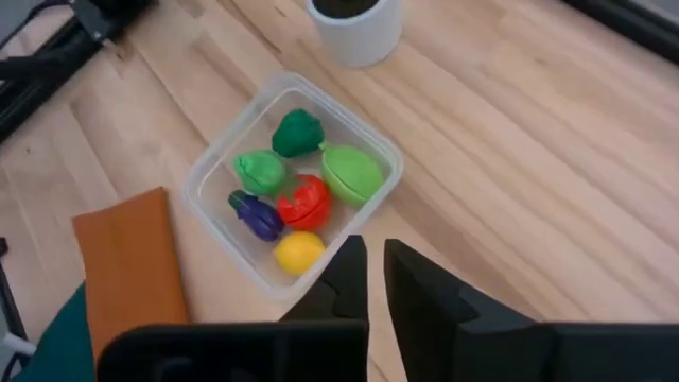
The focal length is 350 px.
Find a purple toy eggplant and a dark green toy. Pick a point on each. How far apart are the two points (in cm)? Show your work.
Purple toy eggplant: pixel (256, 212), depth ≈ 34.5 cm
Dark green toy: pixel (298, 138), depth ≈ 34.8 cm
Difference across the image ≈ 8.6 cm
Depth difference = 34.8 - 34.5 = 0.3 cm
Straight-line distance = sqrt(difference across the image^2 + depth difference^2) = sqrt(8.6^2 + 0.3^2) = 8.6 cm
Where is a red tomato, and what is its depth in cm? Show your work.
Position in the image: (305, 212)
Opposite edges: (303, 175), (303, 229)
Size in pixels = 229 - 175 = 54 px
Actual size ≈ 5.2 cm
Distance = focal length * actual size / size in pixels = 350 * 5.2 / 54 = 33.7 cm
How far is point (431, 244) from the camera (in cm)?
32.9
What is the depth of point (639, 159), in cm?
30.1
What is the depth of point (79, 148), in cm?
49.4
